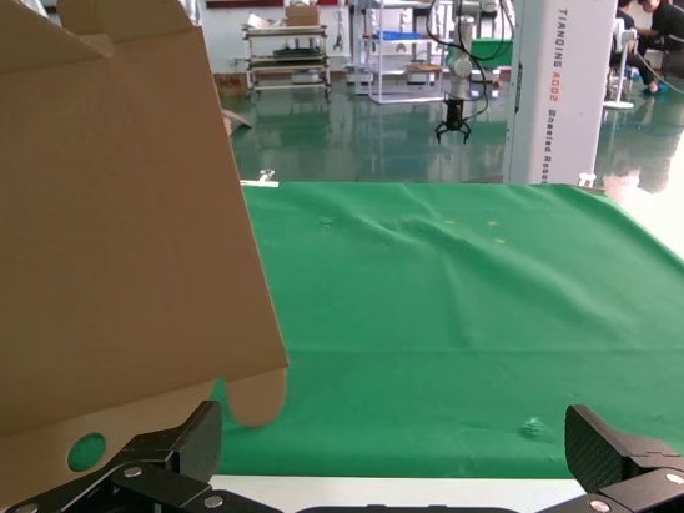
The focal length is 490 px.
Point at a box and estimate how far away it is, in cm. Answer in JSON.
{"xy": [297, 14], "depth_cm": 563.8}
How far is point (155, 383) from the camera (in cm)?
35.2
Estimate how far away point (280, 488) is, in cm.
30.7
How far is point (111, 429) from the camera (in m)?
0.345
